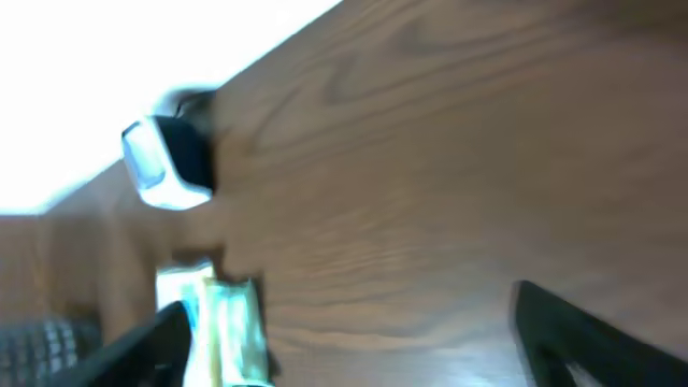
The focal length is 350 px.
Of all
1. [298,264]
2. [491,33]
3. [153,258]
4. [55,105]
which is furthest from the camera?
[153,258]

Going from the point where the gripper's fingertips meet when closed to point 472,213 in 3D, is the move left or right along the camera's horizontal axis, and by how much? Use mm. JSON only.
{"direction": "right", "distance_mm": 105}

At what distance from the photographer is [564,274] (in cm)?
23.8

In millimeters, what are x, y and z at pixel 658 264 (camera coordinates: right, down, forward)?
(193, 44, 210)

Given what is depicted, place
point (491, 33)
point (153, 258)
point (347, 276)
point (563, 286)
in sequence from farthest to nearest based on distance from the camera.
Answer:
1. point (153, 258)
2. point (347, 276)
3. point (491, 33)
4. point (563, 286)

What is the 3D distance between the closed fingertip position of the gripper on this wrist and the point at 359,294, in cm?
25.0

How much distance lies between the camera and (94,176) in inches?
29.62

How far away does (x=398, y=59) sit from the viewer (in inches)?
12.69

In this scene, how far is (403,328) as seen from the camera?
1.009 ft

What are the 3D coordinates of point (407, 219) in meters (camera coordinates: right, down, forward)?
(0.060, 0.025, 0.310)

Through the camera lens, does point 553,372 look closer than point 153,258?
Yes

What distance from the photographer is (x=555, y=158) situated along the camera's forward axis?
0.802 feet

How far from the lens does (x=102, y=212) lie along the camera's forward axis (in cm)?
71.5

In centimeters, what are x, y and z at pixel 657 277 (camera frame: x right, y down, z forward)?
(19.3, 5.2, 21.0)

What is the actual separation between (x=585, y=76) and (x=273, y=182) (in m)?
0.311

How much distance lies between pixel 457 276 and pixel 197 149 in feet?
1.201

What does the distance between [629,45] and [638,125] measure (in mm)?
52

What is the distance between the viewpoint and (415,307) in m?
0.302

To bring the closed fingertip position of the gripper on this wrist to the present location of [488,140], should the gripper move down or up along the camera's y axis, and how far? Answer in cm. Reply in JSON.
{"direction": "up", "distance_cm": 7.5}

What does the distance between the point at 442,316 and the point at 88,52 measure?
18.09 inches

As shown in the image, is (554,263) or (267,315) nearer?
(554,263)

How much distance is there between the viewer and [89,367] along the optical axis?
6.2 centimetres

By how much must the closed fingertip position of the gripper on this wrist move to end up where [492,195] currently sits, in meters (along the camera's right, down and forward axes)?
(0.117, -0.032, 0.173)

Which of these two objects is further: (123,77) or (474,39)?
(123,77)

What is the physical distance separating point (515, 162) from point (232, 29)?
12.87 inches

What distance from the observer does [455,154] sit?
0.287 m

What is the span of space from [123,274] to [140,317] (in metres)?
0.097
